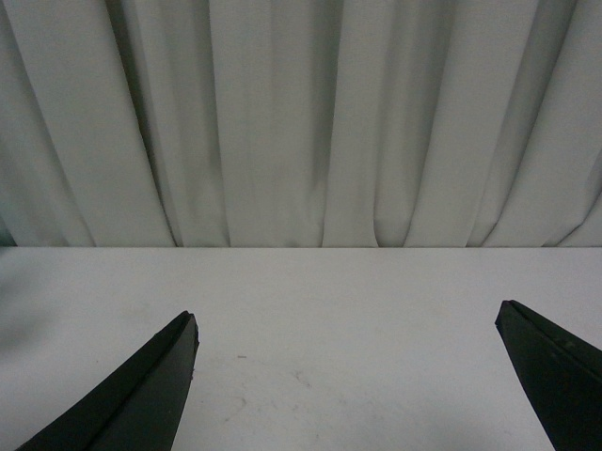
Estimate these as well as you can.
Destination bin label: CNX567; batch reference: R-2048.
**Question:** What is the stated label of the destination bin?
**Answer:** CNX567

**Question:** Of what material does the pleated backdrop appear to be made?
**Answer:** Fabric

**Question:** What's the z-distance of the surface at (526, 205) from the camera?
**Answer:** Roughly 52.4 centimetres

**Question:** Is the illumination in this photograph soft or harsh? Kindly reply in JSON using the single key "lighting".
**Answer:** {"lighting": "soft"}

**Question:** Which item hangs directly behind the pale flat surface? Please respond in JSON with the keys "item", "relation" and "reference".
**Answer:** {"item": "curtain", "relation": "behind", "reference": "pale flat surface"}

